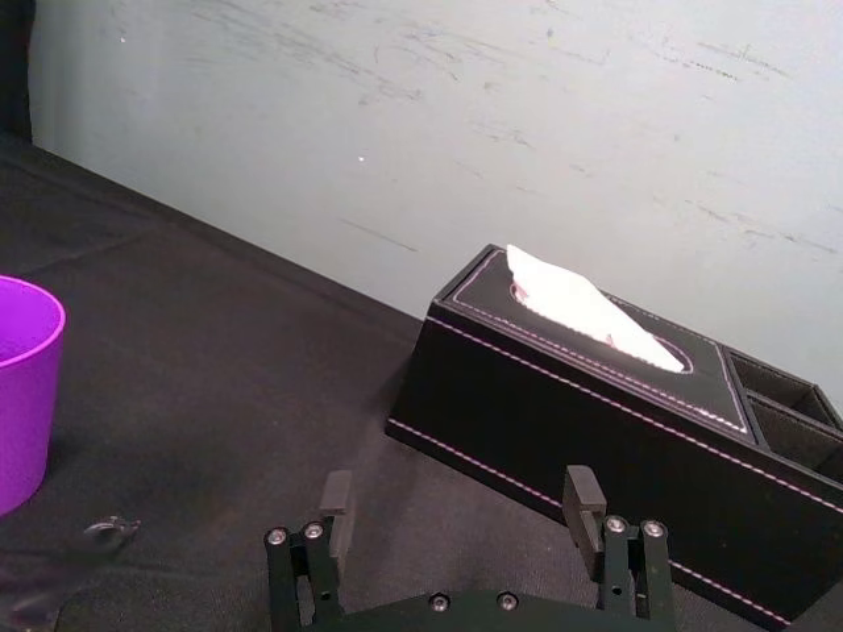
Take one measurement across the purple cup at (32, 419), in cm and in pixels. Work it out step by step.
Actual span ≈ 8.7 cm
Opposite edges: (32, 285), (32, 495)
Span in pixels = 495 − 285 = 210 px
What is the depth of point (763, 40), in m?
0.496
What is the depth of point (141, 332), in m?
0.323
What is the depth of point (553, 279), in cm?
31.1
